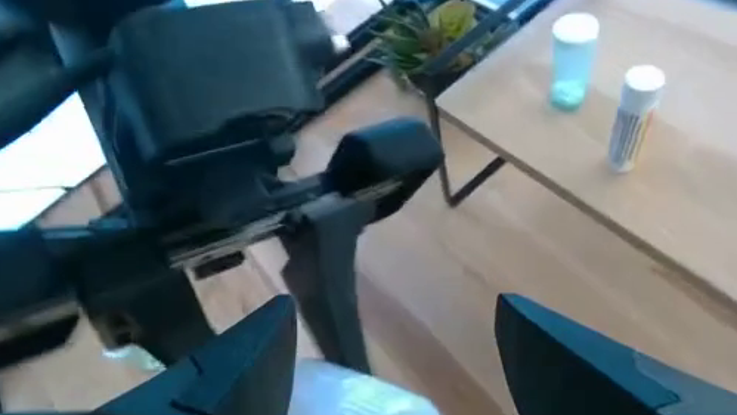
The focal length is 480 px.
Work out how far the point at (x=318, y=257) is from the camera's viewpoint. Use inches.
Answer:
Looks like 6.6 inches.
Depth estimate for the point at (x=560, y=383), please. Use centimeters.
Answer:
Close to 7.8 centimeters.
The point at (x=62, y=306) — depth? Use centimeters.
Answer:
The depth is 14.9 centimeters.
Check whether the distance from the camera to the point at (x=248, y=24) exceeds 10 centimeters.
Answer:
yes
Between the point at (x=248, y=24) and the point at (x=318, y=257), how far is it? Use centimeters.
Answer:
Around 7.8 centimeters, point to point.
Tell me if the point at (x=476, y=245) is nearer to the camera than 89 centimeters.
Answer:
yes
